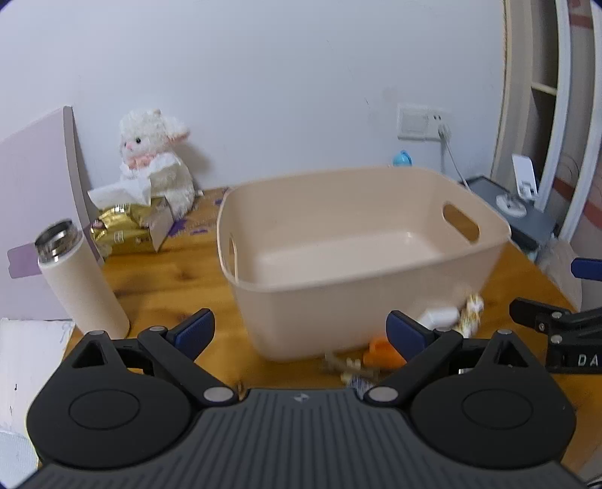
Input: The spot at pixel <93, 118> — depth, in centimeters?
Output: 46.1cm
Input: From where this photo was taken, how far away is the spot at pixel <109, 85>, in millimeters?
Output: 431mm
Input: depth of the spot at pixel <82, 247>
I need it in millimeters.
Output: 219mm
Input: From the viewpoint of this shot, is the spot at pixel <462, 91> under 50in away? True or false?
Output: True
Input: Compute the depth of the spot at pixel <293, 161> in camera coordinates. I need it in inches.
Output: 25.0in
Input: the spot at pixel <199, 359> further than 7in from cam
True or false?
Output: True
